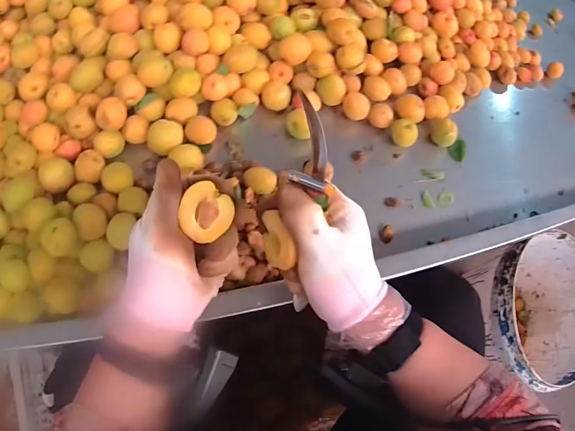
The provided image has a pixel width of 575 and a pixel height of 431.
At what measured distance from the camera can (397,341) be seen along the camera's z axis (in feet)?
0.902

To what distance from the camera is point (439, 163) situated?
555 mm

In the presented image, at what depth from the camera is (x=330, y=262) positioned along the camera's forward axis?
0.271 m

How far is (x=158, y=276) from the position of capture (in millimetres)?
262

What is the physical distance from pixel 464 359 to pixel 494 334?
0.391 m

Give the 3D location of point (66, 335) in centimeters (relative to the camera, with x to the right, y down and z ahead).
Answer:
(-24.3, 13.4, 35.1)

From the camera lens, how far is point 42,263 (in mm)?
350

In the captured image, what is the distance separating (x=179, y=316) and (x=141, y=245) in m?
0.064

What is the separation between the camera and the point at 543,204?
562mm

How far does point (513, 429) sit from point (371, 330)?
0.526ft

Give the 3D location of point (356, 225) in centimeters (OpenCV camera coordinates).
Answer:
(5.4, 0.7, 29.0)

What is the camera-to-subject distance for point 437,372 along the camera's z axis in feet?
0.875

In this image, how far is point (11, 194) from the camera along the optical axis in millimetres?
380

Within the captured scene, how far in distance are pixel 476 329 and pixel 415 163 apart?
0.848 feet

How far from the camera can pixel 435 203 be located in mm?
521

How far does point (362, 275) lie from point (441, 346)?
0.303ft

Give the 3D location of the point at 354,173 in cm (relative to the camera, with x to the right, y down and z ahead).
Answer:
(9.5, -5.9, 52.2)
